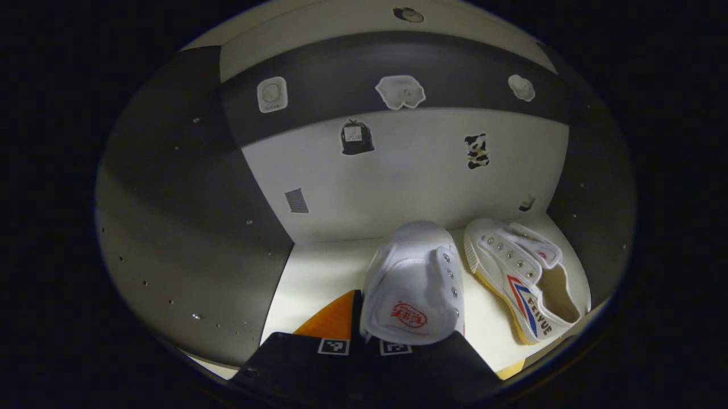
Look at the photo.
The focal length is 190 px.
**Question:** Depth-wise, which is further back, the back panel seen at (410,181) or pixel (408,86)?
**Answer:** The back panel seen at (410,181), it's more distant.

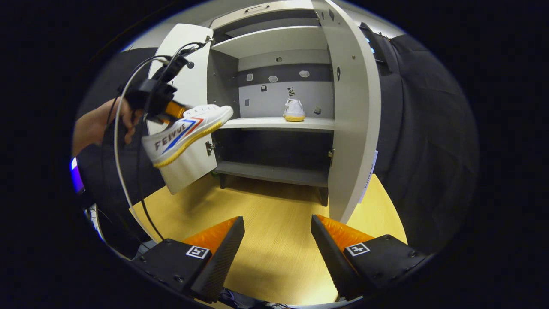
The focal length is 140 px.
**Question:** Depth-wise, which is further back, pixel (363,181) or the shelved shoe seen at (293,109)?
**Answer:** The shelved shoe seen at (293,109), it's more distant.

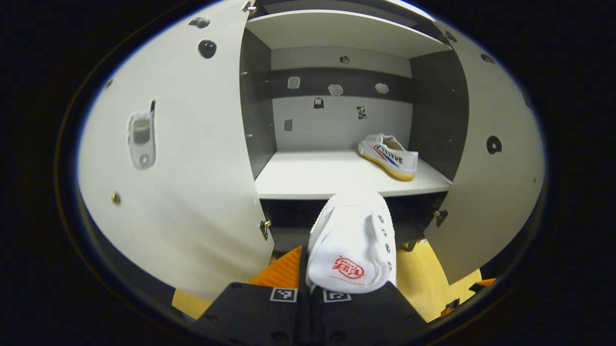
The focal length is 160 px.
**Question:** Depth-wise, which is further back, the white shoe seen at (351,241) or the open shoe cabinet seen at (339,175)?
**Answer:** The open shoe cabinet, it's more distant.

